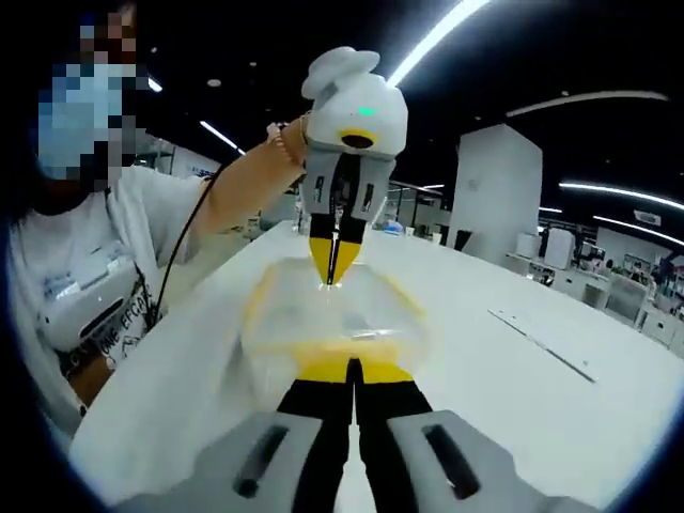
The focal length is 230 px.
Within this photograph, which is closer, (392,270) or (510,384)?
(510,384)

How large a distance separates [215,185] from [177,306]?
0.183m

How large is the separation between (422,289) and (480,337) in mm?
216

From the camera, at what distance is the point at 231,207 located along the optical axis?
29.0 cm

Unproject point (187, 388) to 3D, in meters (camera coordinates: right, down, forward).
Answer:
(-0.138, 0.106, 0.125)

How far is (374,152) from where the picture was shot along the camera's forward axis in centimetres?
17.3

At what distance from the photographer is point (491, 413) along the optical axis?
0.144m

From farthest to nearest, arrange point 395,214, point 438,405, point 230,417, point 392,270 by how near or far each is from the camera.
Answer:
point 395,214 > point 392,270 > point 438,405 > point 230,417

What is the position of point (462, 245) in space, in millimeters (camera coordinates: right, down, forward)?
(1431, -197, 2761)

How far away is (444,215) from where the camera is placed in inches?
157.49

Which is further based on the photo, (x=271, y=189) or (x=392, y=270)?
(x=392, y=270)

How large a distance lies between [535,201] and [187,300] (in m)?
3.851

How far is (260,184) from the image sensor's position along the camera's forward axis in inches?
10.77

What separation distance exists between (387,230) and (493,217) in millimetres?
1745

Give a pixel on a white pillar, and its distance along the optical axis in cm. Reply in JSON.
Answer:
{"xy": [492, 192], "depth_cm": 253.1}

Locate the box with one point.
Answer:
[321,310]

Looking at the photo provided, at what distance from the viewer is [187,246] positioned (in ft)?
0.953

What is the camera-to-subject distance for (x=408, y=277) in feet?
1.922

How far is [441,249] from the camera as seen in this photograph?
1.328 meters
